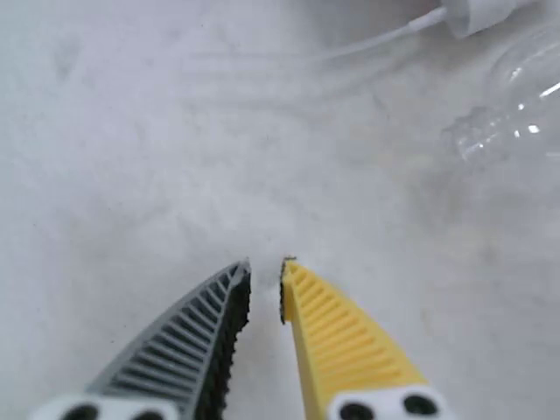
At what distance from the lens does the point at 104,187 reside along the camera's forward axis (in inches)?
7.39

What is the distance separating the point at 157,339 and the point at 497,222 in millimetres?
121

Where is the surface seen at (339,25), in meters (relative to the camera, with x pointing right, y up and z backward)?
(0.026, 0.083, -0.177)

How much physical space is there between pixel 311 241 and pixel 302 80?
0.072 m

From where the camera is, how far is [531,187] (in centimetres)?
14.3

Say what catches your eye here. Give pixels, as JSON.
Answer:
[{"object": "clear plastic bottle", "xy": [513, 109]}]

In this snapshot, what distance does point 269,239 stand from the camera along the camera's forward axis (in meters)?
0.162

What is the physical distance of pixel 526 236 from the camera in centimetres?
14.0

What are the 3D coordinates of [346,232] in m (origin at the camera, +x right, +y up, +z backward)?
(0.026, -0.009, -0.155)

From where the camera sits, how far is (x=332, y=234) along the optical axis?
0.513 feet

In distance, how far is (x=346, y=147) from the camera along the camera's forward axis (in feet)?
0.535

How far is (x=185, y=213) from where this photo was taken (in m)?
0.174

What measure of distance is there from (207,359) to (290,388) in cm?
7.0

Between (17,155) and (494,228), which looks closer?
(494,228)

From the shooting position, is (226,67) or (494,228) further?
(226,67)

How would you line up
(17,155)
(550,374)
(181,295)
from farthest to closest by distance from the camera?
(17,155), (181,295), (550,374)

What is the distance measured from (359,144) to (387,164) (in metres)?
0.014

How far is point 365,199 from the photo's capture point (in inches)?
6.16
